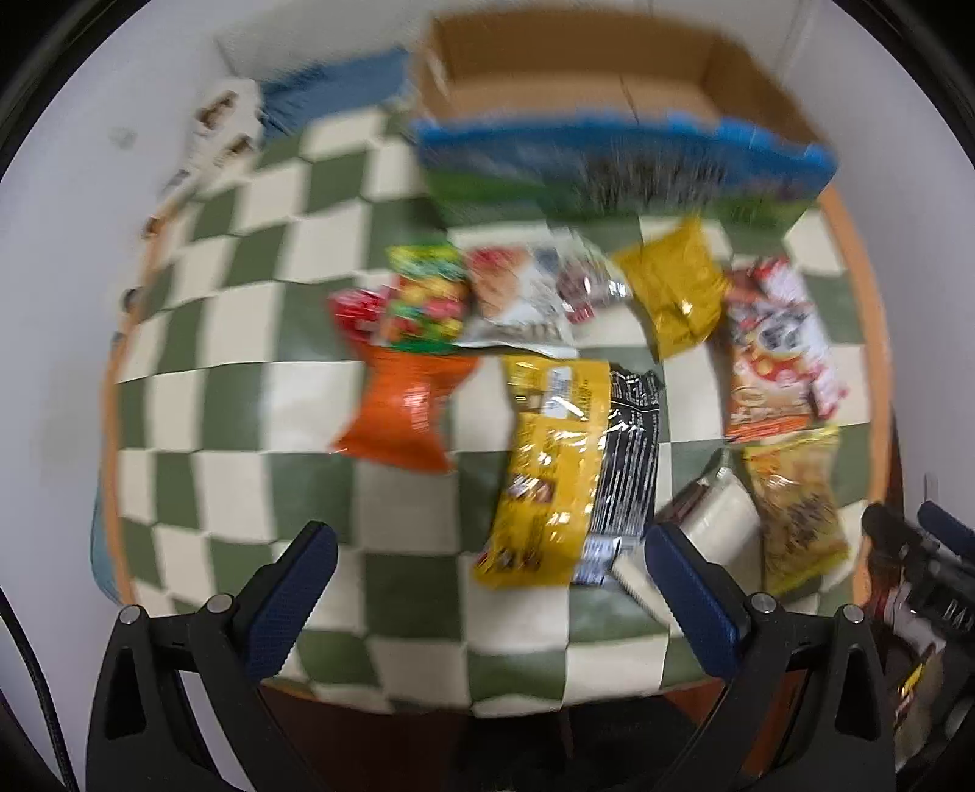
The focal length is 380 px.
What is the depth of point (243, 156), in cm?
29.6
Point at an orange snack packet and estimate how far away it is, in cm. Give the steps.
Position in the image: (394, 430)
Endpoints: (390, 465), (417, 353)
Apparent size = √((417 − 390)² + (465 − 353)²) = 115 px
Actual size ≈ 7.6 cm
Depth = focal length × actual size / apparent size = 380 × 7.6 / 115 = 25.1 cm
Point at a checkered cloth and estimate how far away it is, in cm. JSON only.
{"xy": [238, 378], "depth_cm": 24.7}
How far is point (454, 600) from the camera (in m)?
0.229
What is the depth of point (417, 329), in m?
0.246
